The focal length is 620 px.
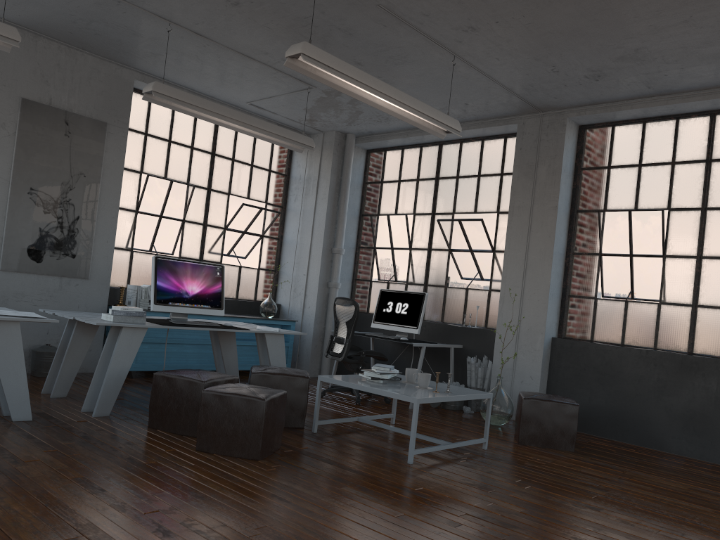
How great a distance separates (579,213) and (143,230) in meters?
4.91

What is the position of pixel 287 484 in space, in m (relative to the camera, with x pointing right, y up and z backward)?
(-0.40, -1.09, -3.46)

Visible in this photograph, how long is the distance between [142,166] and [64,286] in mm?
1692

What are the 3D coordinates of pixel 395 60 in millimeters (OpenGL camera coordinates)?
(322, 2058, -5644)

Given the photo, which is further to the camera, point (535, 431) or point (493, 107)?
point (493, 107)

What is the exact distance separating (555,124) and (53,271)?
210 inches

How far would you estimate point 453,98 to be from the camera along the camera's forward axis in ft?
21.2

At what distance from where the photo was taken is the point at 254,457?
3.86 metres

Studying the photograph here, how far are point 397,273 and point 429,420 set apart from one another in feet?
9.08

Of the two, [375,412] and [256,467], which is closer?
[256,467]

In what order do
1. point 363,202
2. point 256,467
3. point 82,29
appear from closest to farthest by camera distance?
point 256,467 < point 82,29 < point 363,202

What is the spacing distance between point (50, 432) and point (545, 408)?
375 cm

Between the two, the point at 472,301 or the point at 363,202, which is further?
the point at 363,202

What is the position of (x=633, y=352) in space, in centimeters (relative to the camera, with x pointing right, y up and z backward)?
(260, -62, -592)

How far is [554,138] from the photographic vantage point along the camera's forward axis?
255 inches

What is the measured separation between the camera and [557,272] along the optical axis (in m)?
6.47

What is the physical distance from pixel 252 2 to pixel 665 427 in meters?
5.09

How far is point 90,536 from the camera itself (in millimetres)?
2482

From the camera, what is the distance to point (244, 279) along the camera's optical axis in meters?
8.34

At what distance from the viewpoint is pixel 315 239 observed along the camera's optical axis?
27.2 feet

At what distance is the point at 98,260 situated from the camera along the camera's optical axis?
6.55 meters

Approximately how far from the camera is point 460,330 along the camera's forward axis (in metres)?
7.24

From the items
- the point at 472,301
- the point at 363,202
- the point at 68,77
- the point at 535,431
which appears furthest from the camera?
the point at 363,202
